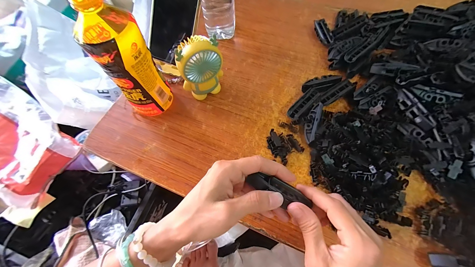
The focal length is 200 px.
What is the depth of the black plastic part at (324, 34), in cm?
41.3
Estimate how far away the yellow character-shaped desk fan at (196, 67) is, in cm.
32.0
